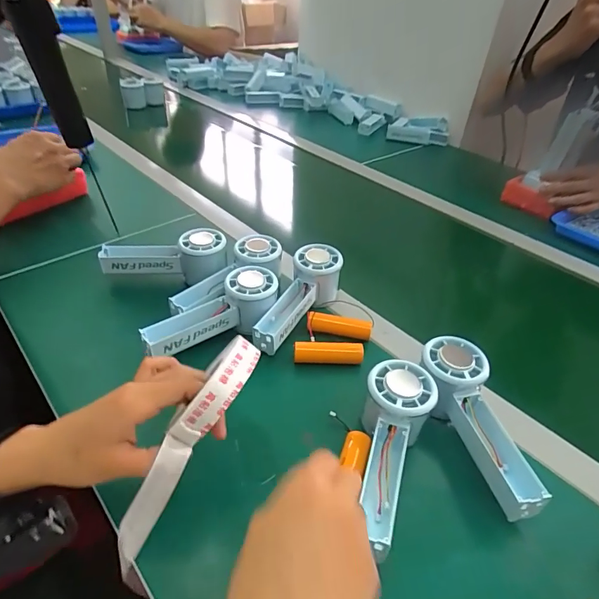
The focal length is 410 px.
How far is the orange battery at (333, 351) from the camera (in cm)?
43.8
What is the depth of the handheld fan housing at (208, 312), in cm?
43.9
